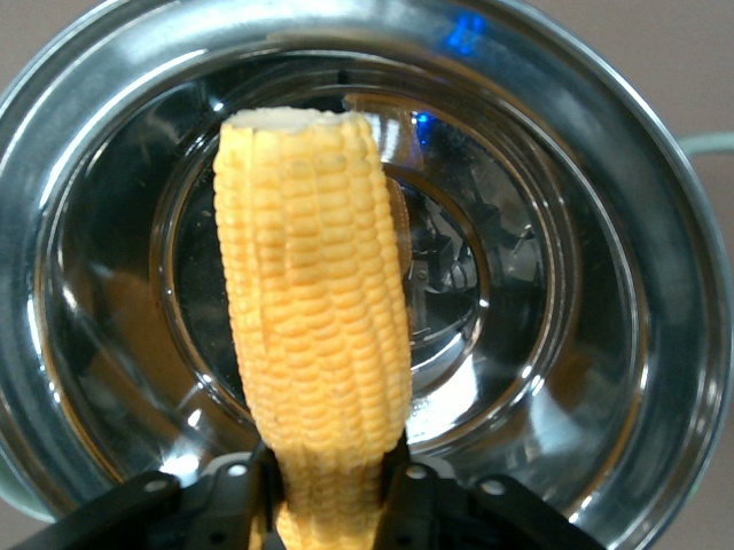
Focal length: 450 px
what is distance of the corn to the camera
Report lengths in mm. A rough figure will do. If something is missing from the image, reply 'N/A'.
102mm
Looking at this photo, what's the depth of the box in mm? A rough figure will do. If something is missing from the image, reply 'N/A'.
N/A
